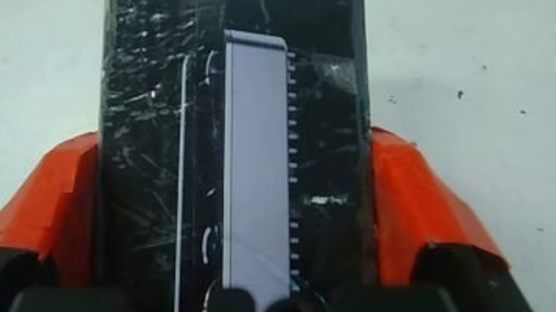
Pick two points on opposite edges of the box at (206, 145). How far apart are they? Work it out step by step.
Real span ≈ 5.8 cm
Opposite edges: (101, 145), (368, 145)
Apparent span = 368 − 101 = 267 px
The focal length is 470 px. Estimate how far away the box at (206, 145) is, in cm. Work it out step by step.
Depth = focal length × real span ÷ apparent span = 470 × 5.8 ÷ 267 = 10.2 cm
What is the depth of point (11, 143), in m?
0.133
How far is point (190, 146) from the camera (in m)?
0.100
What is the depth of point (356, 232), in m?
0.094
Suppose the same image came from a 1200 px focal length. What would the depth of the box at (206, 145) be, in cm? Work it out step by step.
Depth = focal length × real span ÷ apparent span = 1200 × 5.8 ÷ 267 = 26.1 cm
